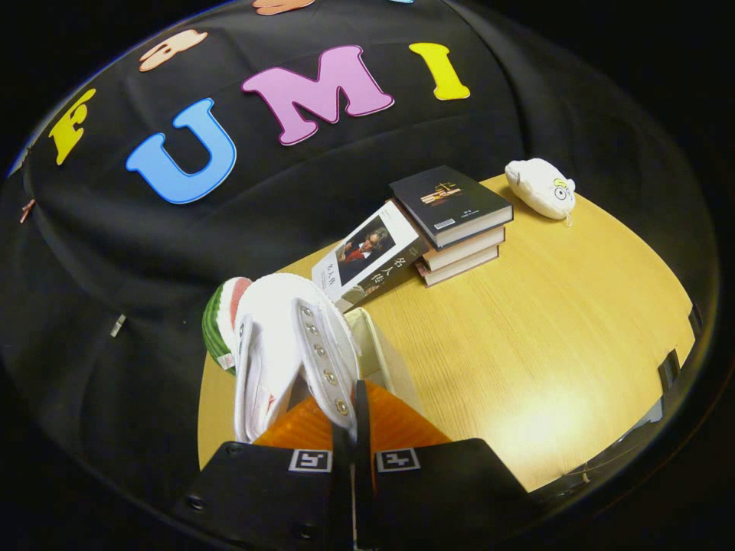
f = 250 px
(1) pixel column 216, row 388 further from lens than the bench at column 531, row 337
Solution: yes
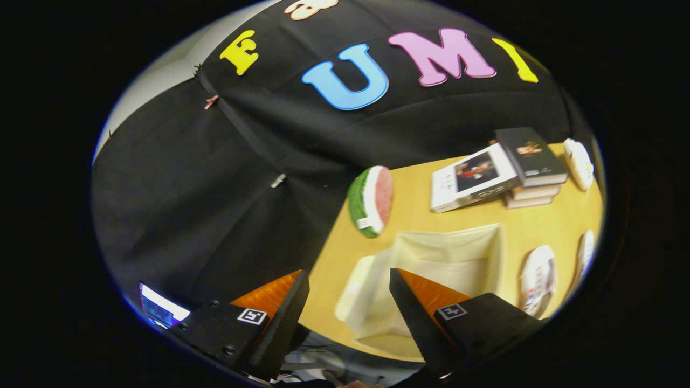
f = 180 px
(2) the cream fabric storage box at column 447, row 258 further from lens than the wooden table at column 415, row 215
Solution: no
